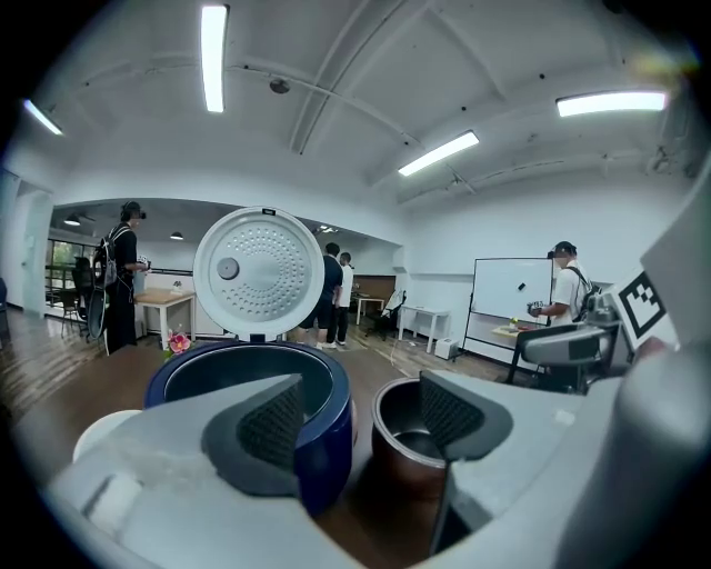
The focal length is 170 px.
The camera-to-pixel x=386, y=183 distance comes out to 3.18 metres.
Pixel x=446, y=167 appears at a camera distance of 2.04 metres.
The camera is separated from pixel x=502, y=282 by 2.08 metres.
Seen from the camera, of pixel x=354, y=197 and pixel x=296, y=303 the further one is pixel x=354, y=197.
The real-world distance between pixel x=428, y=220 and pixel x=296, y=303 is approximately 3.73 metres.
